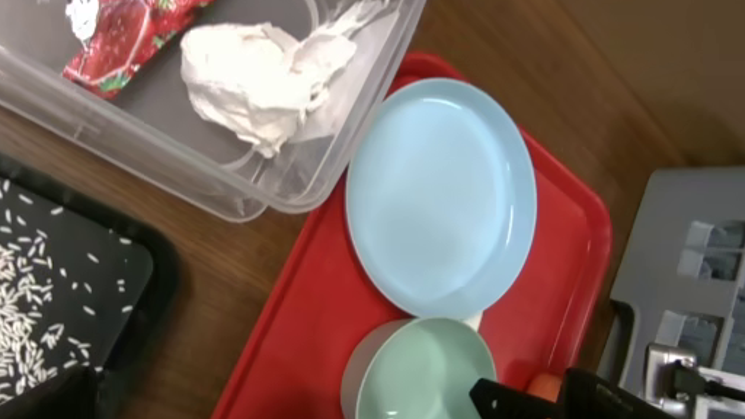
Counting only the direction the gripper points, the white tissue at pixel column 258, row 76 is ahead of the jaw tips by 198 mm.
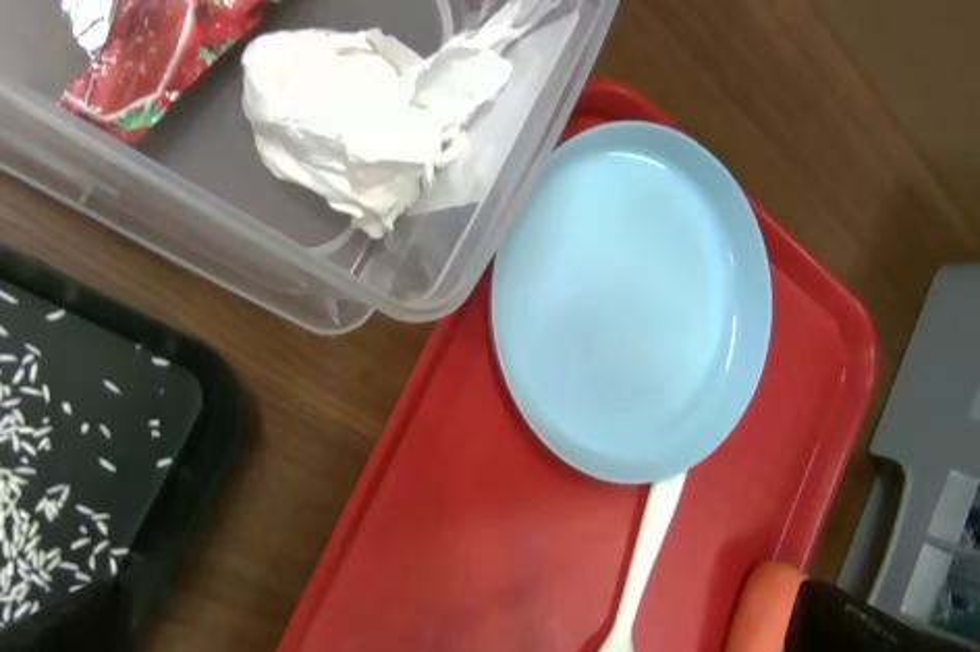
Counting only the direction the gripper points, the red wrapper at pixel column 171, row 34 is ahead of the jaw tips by 204 mm.
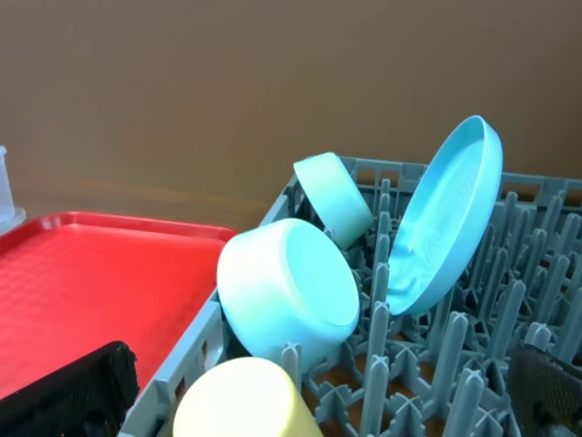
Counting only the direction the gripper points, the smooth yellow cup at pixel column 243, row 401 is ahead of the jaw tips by 56 mm.
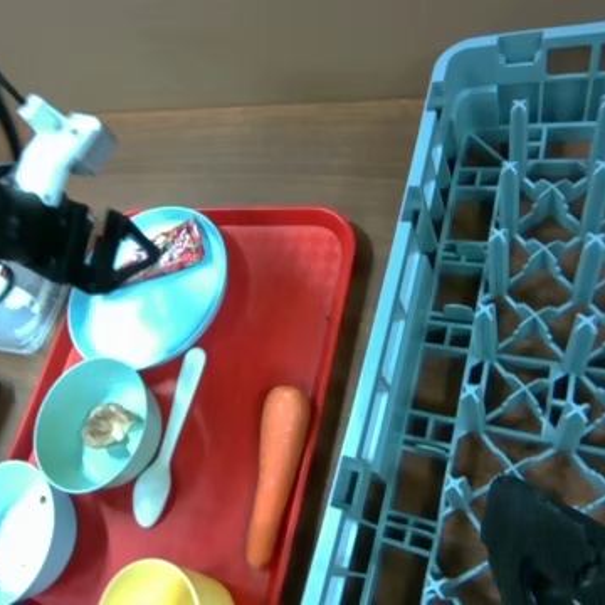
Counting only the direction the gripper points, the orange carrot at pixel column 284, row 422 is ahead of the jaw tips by 261 mm.
